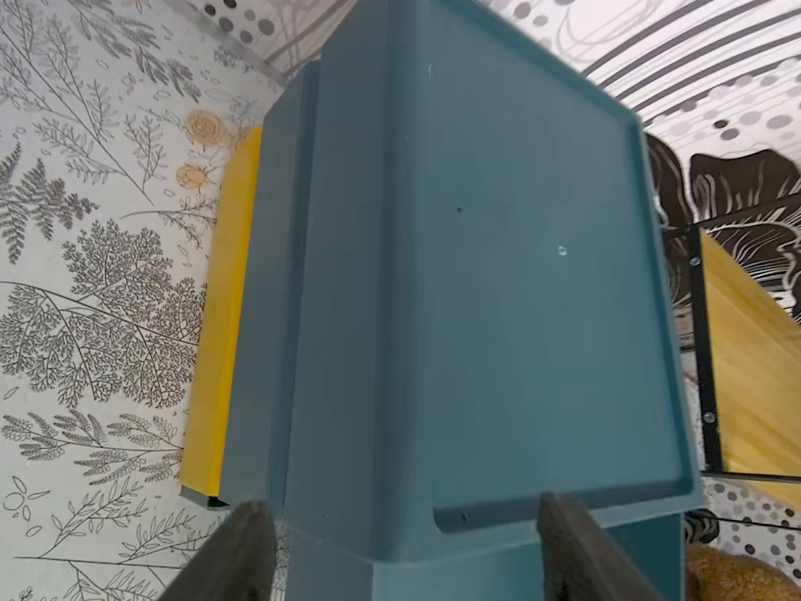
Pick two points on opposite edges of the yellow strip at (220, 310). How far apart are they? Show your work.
True size ≈ 19.9 cm
Opposite edges: (198, 492), (241, 143)
Apparent size = sqrt((241 - 198)^2 + (492 - 143)^2) = 352 px
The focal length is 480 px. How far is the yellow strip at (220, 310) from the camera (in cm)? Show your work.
Distance = focal length * true size / apparent size = 480 * 19.9 / 352 = 27.1 cm
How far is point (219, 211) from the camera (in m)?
0.34
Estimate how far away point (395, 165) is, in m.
0.17
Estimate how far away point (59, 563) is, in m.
0.25
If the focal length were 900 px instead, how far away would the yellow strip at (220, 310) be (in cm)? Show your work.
Distance = focal length * true size / apparent size = 900 * 19.9 / 352 = 50.9 cm
